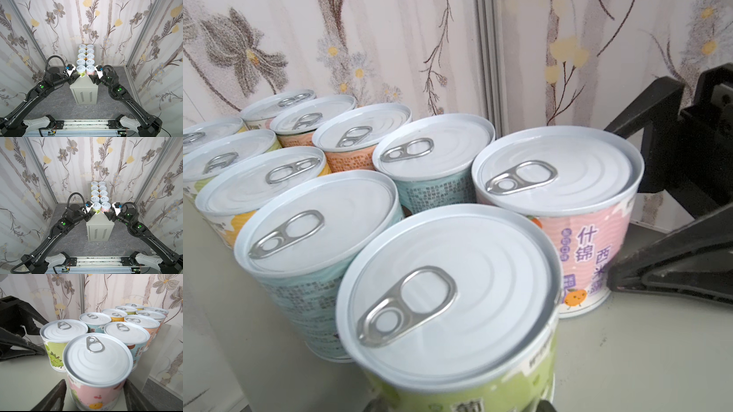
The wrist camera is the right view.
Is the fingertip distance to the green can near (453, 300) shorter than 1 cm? No.
